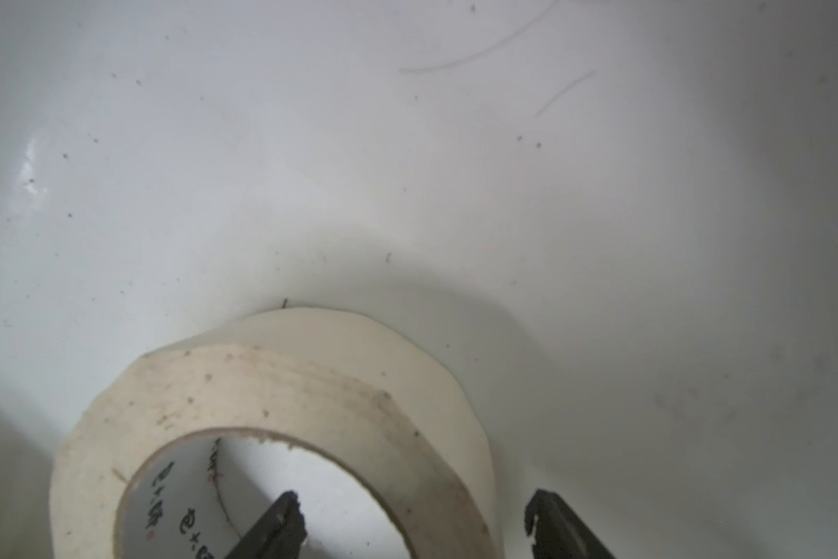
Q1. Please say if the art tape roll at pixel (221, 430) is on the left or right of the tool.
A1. left

